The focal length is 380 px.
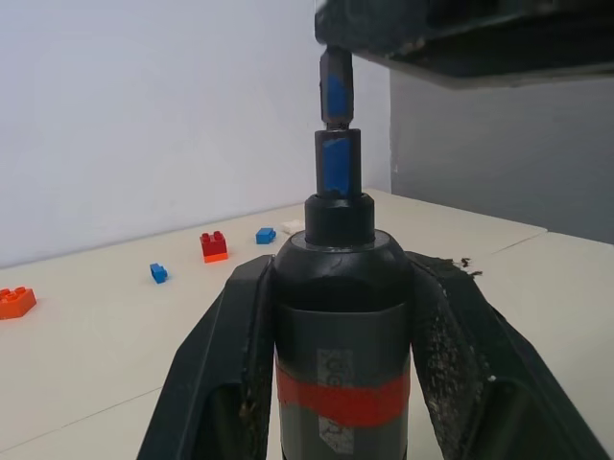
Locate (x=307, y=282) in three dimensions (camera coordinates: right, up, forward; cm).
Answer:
(0.0, -1.1, 8.1)

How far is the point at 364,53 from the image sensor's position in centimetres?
7.1

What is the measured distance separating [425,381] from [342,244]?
0.114 feet

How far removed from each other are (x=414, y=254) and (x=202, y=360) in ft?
0.18

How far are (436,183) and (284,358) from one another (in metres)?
0.76

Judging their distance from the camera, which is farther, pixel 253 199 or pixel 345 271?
pixel 253 199

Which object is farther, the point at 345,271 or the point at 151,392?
the point at 151,392

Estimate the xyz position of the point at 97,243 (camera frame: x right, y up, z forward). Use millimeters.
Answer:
(-330, -19, 596)

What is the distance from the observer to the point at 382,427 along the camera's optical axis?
87 mm

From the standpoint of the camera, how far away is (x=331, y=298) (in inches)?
3.10

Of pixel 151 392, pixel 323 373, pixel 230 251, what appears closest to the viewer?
pixel 323 373

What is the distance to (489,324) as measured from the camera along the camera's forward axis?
0.212 feet

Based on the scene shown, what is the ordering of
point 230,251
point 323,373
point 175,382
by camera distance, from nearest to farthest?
1. point 175,382
2. point 323,373
3. point 230,251

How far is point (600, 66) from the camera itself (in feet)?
0.21

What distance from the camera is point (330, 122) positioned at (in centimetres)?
8.1

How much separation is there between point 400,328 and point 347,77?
0.06 m

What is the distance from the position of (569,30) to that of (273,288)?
0.07m

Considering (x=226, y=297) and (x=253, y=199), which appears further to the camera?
(x=253, y=199)

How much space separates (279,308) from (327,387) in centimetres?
2.0

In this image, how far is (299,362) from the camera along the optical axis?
0.277 ft

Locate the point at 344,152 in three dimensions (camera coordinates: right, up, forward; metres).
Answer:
(0.008, 0.017, 0.080)

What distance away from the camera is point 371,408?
0.277 feet

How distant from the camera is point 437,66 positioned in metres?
0.07
